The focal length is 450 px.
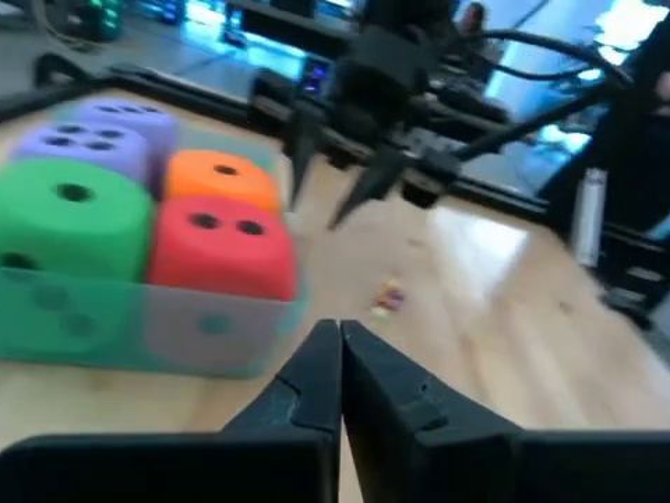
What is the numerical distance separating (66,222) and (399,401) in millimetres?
196

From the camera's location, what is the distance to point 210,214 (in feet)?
0.830

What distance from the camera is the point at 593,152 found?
69.0cm

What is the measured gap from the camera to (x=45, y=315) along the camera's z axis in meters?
0.210

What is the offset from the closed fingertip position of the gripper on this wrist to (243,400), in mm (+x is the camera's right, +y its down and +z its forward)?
(-52, 63, 138)

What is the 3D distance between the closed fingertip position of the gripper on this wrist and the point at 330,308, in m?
0.250

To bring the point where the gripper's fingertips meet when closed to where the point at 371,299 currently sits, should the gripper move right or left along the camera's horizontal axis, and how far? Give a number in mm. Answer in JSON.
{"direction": "right", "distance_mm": 30}

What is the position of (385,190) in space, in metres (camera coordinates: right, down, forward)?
(0.041, -0.050, 0.378)

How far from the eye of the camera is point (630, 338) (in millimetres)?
488

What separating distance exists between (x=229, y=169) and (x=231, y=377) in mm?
151

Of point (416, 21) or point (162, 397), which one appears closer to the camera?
point (162, 397)

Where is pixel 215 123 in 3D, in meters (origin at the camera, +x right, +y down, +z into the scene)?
(-0.177, -0.189, 0.656)

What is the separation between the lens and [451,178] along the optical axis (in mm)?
369

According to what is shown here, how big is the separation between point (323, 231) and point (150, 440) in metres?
0.439

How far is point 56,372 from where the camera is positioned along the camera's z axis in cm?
22.5

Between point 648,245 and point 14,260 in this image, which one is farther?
point 648,245

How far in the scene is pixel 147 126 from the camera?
347 mm

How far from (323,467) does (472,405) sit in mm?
38

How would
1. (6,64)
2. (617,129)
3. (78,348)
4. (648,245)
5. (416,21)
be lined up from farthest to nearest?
(6,64), (648,245), (617,129), (416,21), (78,348)

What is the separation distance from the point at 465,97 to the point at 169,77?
0.653 meters

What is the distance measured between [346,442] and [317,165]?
459 mm

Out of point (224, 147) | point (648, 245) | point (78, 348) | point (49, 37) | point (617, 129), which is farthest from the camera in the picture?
point (49, 37)

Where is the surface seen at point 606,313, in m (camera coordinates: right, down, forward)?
(0.300, 0.069, 0.525)

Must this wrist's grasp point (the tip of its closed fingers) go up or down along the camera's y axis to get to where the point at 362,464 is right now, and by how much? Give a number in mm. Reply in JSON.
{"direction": "down", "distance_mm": 19}

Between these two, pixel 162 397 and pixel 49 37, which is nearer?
pixel 162 397

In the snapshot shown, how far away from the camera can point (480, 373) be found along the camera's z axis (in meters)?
0.350

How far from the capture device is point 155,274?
0.222 m
